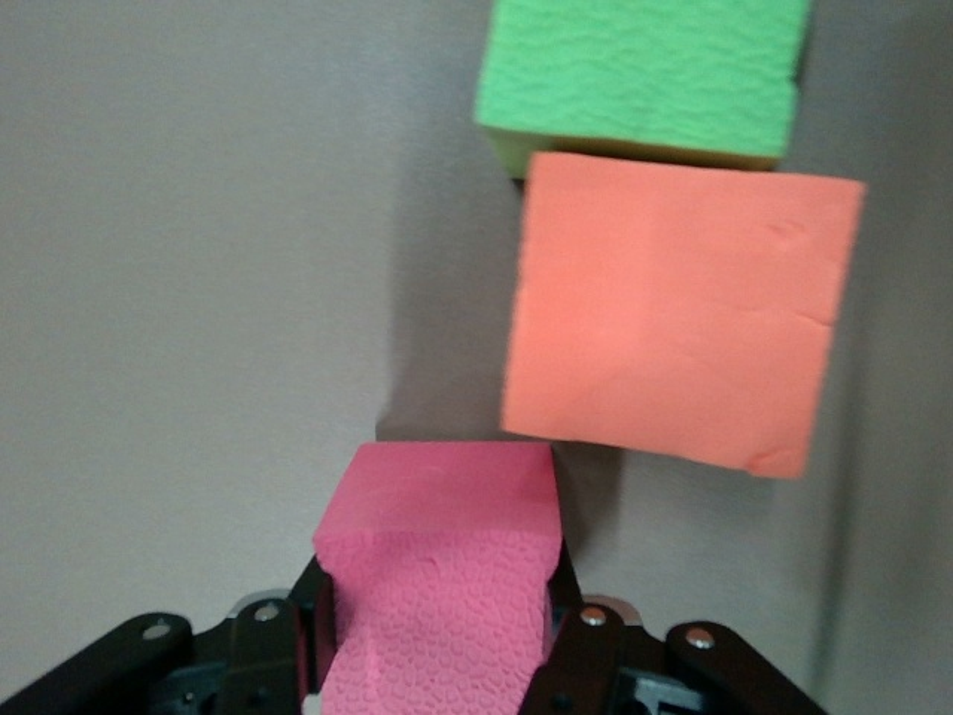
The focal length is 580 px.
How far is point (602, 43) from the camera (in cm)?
10.8
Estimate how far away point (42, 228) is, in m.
0.190
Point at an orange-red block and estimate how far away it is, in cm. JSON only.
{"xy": [679, 291], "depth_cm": 11.3}
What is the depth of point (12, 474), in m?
0.209
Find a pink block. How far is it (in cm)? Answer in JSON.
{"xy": [438, 536], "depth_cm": 12.7}
